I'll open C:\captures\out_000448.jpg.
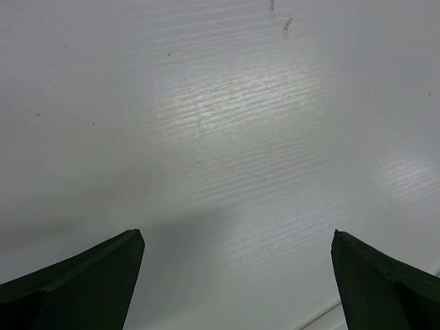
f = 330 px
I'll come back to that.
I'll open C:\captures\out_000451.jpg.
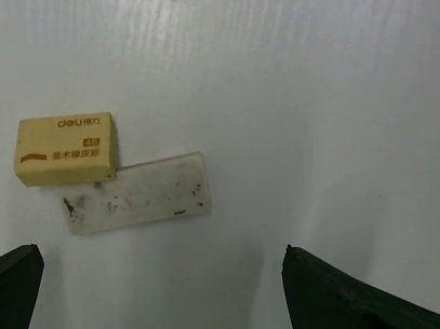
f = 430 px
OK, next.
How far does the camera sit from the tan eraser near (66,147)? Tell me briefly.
That's 5.6 in.
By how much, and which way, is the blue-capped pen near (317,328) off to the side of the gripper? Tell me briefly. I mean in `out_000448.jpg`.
It's 2.4 in right.
